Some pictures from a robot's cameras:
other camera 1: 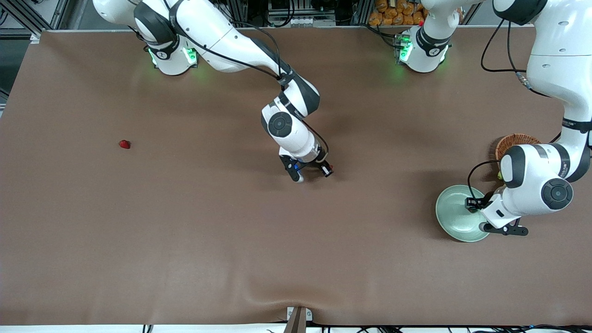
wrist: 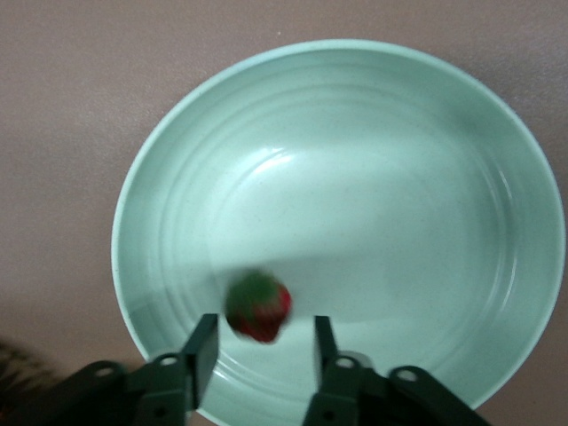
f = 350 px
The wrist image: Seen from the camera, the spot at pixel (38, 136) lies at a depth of 16.5 cm.
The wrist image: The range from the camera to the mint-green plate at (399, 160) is 15.7 cm.
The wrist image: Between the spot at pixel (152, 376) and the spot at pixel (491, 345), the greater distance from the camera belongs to the spot at pixel (491, 345).
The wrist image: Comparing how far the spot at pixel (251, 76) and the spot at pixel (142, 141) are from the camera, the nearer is the spot at pixel (251, 76).
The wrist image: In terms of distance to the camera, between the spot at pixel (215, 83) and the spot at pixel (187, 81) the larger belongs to the spot at pixel (187, 81).
